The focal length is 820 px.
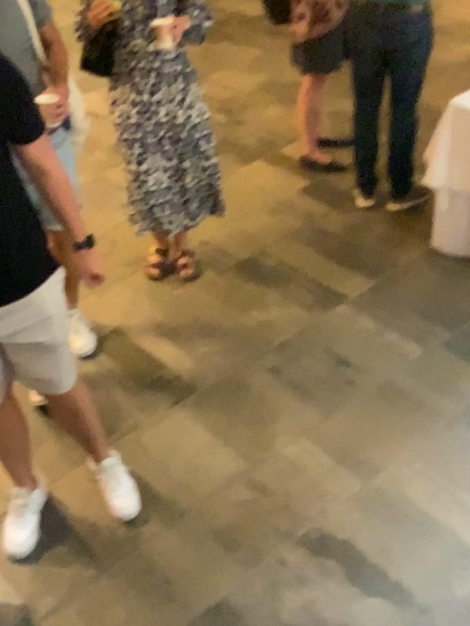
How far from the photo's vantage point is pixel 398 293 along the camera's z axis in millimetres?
3500

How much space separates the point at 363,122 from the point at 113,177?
1.62 m

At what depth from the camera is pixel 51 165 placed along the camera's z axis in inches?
85.4

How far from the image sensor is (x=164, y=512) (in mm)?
2719

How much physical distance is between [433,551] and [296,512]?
0.43 m

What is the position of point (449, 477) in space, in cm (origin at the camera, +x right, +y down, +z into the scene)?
(69, 53, 271)

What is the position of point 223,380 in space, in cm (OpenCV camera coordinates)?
(-5, 26, 320)

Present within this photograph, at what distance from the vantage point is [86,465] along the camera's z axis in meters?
2.83

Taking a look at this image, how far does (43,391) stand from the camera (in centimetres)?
243

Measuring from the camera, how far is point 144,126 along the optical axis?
3.43 meters

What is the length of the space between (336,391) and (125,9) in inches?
67.0

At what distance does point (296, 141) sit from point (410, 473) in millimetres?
2408

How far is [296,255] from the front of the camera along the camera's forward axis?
149 inches

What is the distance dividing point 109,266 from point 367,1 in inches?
66.4

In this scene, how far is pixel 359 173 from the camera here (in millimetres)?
4093

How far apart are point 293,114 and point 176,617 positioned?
10.9 ft

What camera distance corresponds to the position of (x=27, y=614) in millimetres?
2427

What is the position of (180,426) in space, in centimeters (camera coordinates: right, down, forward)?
(-20, 41, 302)
